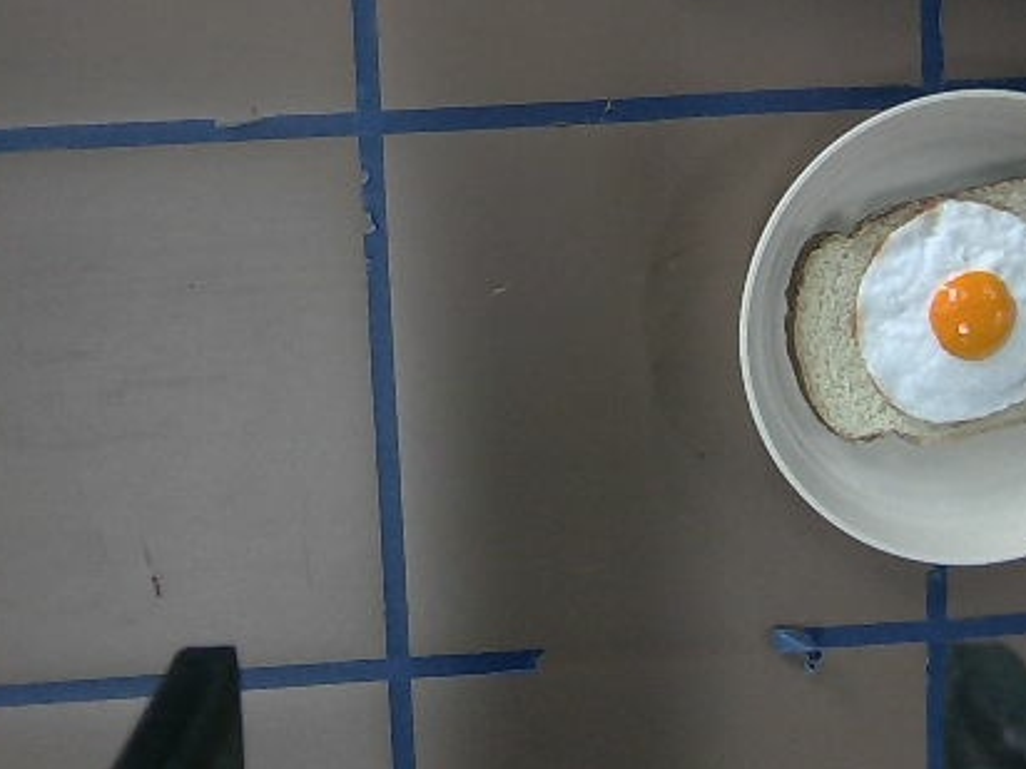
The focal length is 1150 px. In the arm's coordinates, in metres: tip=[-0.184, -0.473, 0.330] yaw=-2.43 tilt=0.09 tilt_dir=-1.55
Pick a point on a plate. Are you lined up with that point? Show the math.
Plate: pixel (785, 406)
Spot straight below the gripper: (486, 358)
Gap right in the picture ≈ 0.126 m
Gap up in the picture ≈ -0.021 m
Picture right, in the arm's axes = (cos(yaw), sin(yaw)) = (cos(-2.43), sin(-2.43)) = (-0.757, -0.653)
Picture up, in the arm's axes = (-sin(yaw), cos(yaw)) = (0.653, -0.757)
Move = gap right · picture right + gap up · picture up = 0.126 · (-0.757, -0.653) + (-0.021) · (0.653, -0.757) = (-0.109, -0.066) m
Goal = tip + move = (-0.184, -0.473) + (-0.109, -0.066) = (-0.293, -0.539) m
Distance to move = √((-0.109)² + (-0.066)²) = 0.127 m
Lined up (within 0.02 m)? 0.127 ≥ 0.02, so no
